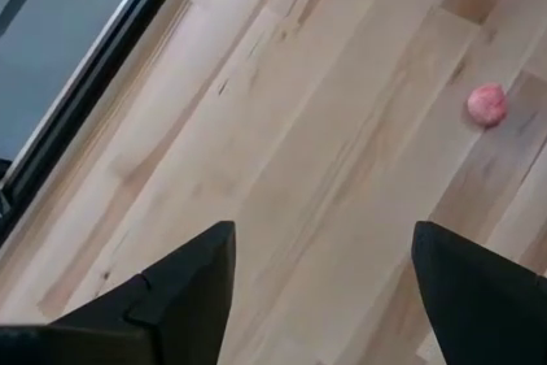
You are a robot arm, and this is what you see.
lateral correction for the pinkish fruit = right 0.133 m
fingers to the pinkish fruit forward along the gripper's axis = 0.217 m
